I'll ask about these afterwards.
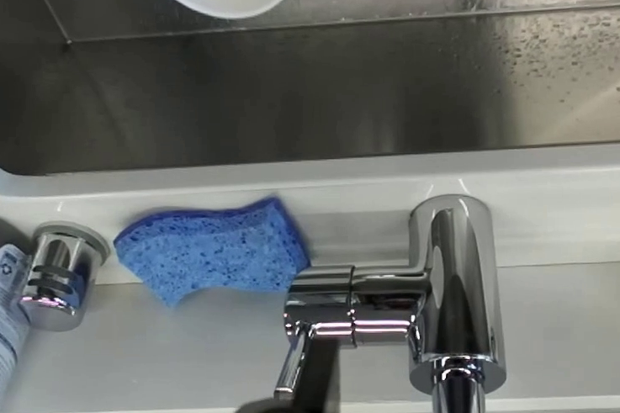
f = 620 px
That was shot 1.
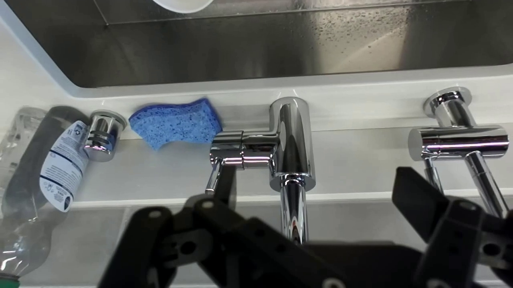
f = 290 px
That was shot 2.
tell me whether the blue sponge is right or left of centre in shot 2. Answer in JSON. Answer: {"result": "left"}
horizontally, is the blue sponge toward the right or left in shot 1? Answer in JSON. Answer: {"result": "left"}
